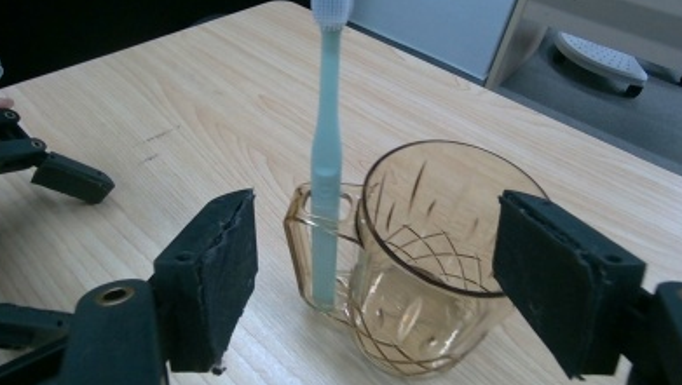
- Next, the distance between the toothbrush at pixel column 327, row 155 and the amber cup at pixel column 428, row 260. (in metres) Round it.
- Straight line: 0.12 meters.
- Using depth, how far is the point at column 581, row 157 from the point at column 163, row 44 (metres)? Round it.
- Around 0.44 meters.
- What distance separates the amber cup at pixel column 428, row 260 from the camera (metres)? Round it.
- Maybe 0.24 meters.
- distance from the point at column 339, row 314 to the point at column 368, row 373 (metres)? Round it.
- It comes to 0.03 meters.
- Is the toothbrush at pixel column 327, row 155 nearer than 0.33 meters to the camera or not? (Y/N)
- Y
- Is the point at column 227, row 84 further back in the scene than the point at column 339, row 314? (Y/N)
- Y
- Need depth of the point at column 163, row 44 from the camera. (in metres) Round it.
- That's 0.41 meters.
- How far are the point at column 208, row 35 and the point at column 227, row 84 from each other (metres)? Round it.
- The distance is about 0.11 meters.
